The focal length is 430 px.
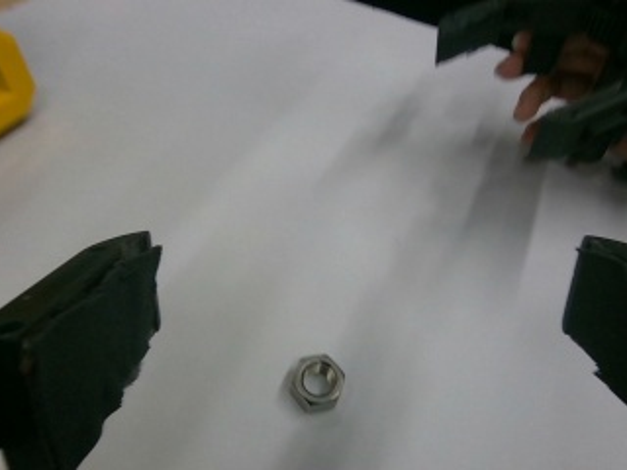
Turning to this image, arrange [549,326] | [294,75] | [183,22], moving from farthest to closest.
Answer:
[183,22], [294,75], [549,326]

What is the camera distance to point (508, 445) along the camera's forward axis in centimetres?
18.2

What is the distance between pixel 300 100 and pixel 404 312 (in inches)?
7.05

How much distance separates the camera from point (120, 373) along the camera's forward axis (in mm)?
76

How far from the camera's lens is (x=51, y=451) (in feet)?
0.197

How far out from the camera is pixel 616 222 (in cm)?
27.6

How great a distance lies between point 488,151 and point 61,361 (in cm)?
30.4

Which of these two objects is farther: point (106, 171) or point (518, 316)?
point (106, 171)

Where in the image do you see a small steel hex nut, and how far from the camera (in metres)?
(316,380), 0.186 metres

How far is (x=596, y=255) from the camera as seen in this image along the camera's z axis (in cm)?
8.0

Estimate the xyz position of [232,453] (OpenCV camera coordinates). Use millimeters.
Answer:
(-32, 87, 168)

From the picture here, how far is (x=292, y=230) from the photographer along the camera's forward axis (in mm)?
240

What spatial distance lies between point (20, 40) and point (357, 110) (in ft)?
0.844

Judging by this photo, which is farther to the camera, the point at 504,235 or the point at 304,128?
the point at 304,128

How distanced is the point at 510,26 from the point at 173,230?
0.698 feet

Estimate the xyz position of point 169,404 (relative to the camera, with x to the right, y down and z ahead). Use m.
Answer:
(-0.060, 0.070, 0.177)

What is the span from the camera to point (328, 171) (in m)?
0.273

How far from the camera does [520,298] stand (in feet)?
0.756
